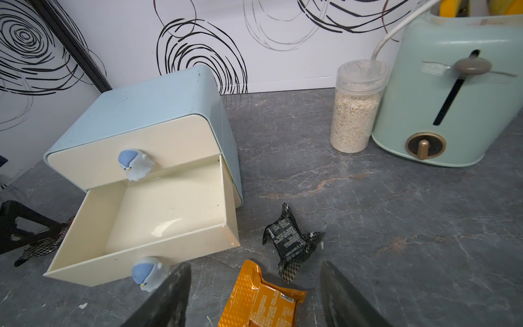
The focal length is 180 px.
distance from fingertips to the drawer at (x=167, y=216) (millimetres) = 179
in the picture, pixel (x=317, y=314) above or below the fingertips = below
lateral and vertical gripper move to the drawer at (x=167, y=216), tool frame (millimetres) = 114 to the left, then 73 down
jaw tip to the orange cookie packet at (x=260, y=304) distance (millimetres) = 133
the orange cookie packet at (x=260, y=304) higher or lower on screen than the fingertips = lower
